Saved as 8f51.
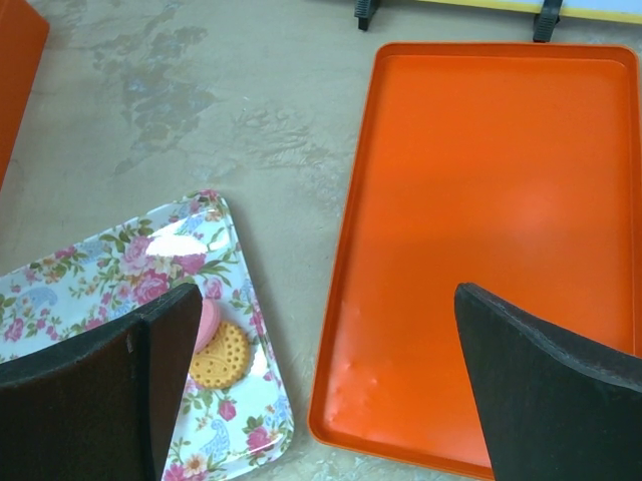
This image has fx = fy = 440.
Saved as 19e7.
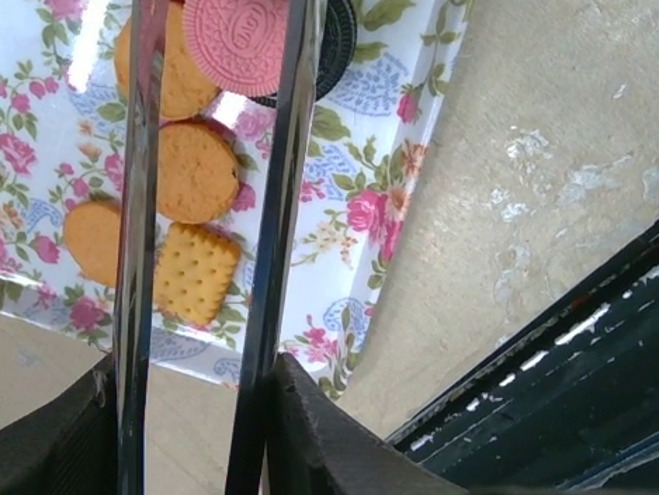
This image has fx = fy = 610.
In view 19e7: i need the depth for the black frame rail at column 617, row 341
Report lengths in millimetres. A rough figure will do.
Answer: 249 mm.
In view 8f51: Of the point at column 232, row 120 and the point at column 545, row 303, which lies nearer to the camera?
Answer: The point at column 545, row 303.
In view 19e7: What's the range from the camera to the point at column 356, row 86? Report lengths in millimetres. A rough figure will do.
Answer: 215 mm.
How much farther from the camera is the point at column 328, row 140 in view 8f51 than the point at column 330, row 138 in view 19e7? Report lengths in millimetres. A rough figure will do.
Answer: 141 mm.
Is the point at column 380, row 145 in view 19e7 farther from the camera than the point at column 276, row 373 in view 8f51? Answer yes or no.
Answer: No.
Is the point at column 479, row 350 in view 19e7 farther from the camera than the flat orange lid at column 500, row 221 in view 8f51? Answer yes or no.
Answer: No.
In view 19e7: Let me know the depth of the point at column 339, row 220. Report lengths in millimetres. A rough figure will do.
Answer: 242 mm.
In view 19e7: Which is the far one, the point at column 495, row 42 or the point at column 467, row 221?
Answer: The point at column 467, row 221.
